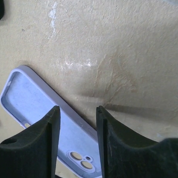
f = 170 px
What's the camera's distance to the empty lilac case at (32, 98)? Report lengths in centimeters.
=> 18.5
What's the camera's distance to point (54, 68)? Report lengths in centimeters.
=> 15.6
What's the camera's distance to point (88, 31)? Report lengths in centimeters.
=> 12.5
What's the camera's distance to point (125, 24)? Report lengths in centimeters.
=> 11.3
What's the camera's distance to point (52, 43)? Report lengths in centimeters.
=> 14.3
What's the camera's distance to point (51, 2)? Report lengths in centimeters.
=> 12.6
